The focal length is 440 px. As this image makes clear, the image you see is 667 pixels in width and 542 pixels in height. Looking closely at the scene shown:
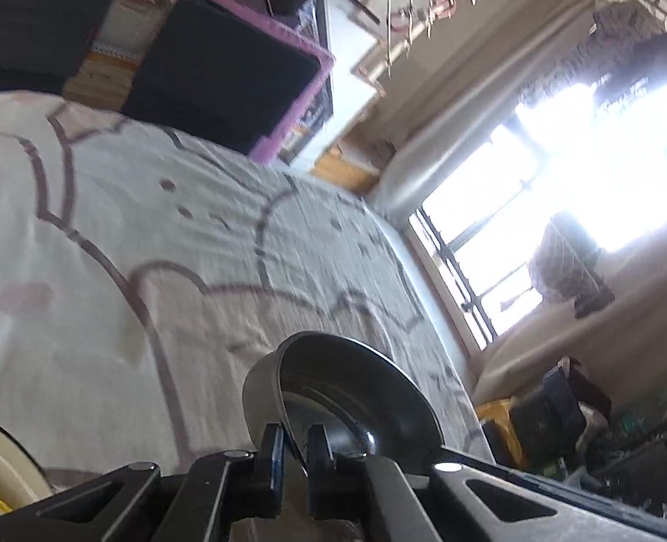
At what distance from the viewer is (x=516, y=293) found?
246.9 cm

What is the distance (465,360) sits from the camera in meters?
2.494

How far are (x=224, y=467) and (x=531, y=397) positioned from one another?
202.9 cm

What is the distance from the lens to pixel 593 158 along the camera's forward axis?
217.9 centimetres

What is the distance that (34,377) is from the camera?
0.791ft

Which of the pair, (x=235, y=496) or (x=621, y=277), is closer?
(x=235, y=496)

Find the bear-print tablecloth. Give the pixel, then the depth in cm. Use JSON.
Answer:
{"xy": [64, 271], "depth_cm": 31.3}

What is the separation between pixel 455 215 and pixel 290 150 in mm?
1231

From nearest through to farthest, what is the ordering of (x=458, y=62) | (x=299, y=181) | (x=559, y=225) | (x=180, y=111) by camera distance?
(x=299, y=181) → (x=180, y=111) → (x=559, y=225) → (x=458, y=62)

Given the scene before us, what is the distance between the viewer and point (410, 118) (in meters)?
3.078

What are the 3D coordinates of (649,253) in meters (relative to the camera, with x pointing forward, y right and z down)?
(1.662, 1.492, -0.144)

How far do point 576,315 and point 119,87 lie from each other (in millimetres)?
2427

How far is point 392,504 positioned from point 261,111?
3.553ft

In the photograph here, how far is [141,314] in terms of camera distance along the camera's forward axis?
34.0cm

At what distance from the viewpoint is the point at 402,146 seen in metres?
2.914

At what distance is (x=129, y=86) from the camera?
177.0 cm

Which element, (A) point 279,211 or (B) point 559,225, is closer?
(A) point 279,211

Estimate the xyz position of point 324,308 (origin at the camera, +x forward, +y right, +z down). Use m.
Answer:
(0.516, -0.010, 0.045)
